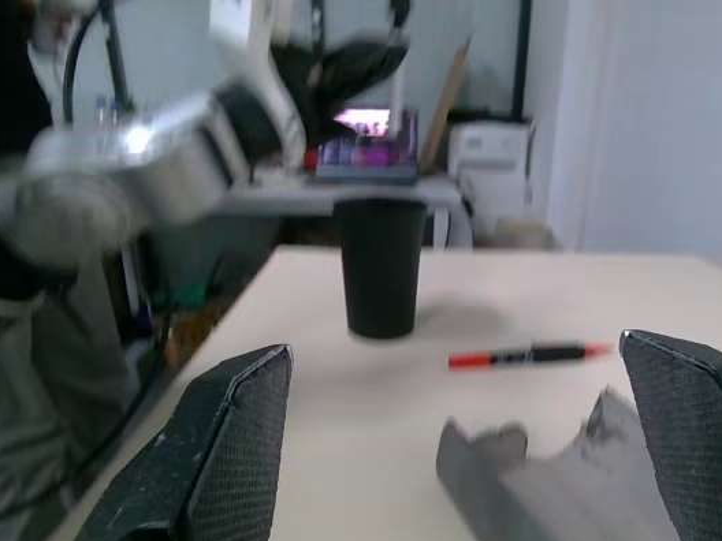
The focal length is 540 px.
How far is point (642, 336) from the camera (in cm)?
9.1
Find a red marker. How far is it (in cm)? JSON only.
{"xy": [566, 351], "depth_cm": 42.5}
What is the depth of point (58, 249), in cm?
29.6
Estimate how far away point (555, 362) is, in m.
0.426
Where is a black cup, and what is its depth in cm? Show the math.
Location: (387, 303)
Edges: (343, 269), (417, 269)
Apparent size = 417 - 343 = 74 px
True size ~ 6.1 cm
Distance = focal length * true size / apparent size = 540 * 6.1 / 74 = 44.5 cm
